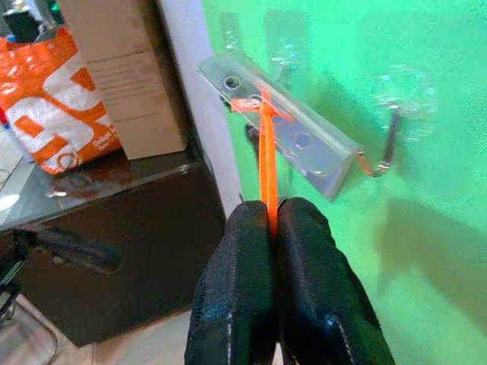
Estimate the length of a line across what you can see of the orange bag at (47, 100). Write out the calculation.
Physical size ~ 24.1 cm
Edge pixels: (7, 119), (91, 80)
Size in the image = sqrt((91 - 7)**2 + (119 - 80)**2) = 93 px
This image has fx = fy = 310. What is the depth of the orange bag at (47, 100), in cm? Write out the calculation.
Distance from the camera = focal length * physical size / size in the image = 310 * 24.1 / 93 = 80.3 cm
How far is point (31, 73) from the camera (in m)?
0.759
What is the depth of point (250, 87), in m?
0.145
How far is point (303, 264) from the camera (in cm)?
6.6
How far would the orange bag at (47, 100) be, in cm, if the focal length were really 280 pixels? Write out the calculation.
Distance from the camera = focal length * physical size / size in the image = 280 * 24.1 / 93 = 72.6 cm
